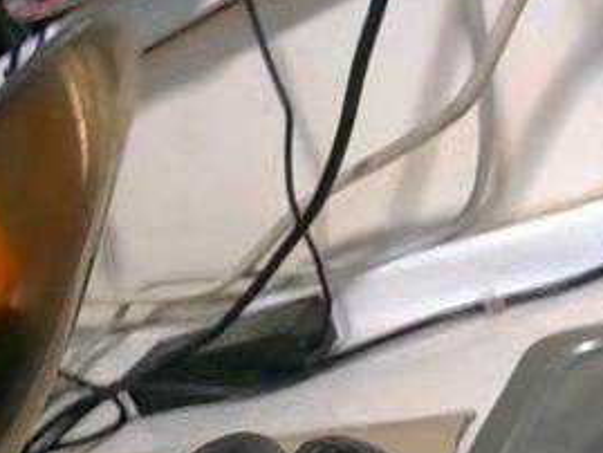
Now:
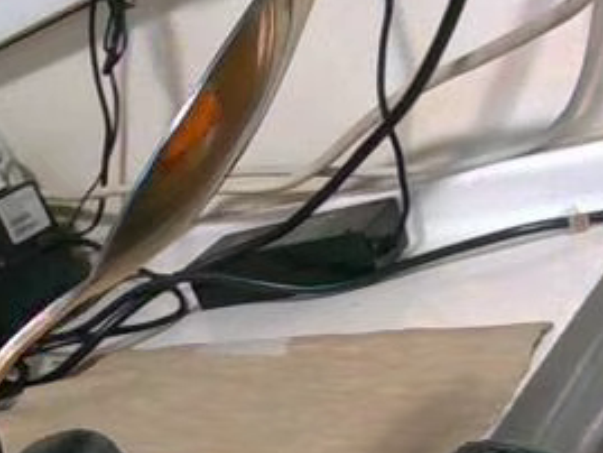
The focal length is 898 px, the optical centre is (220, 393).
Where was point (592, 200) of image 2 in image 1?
[506, 284]
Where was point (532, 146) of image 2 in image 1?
[443, 236]
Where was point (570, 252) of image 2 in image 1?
[488, 337]
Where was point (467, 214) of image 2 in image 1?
[389, 305]
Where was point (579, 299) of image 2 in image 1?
[499, 384]
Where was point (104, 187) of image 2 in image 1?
hidden
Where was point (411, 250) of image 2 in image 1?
[339, 345]
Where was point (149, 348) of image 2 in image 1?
out of view
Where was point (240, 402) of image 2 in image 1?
out of view
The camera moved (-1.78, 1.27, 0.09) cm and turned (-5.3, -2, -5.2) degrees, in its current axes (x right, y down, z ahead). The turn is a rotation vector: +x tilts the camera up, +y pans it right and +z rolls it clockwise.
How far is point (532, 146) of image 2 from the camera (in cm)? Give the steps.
Match in image 1: (443, 236)
Lens distortion: small
Without the rotation = (443, 236) rotated by (5.3, 2, 5.2) degrees = (499, 170)
Shift in x = 499 - 532 = -33 px
Pixels from centre = 499 - 220 = 279 px
Depth = (focal length * move right - pixels from centre * move ahead) / shift = (898 * (-1.78) - 279 * 0.09) / (-33) = (-1598.44 - 25.11) / (-33) = -1623.55 / (-33) = 49.2 cm
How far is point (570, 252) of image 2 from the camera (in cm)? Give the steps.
Match in image 1: (488, 337)
Lens distortion: small
Without the rotation = (488, 337) rotated by (5.3, 2, 5.2) degrees = (533, 278)
Shift in x = 533 - 570 = -37 px
Pixels from centre = 533 - 220 = 313 px
Depth = (focal length * move right - pixels from centre * move ahead) / shift = (898 * (-1.78) - 313 * 0.09) / (-37) = (-1598.44 - 28.17) / (-37) = -1626.61 / (-37) = 44.0 cm
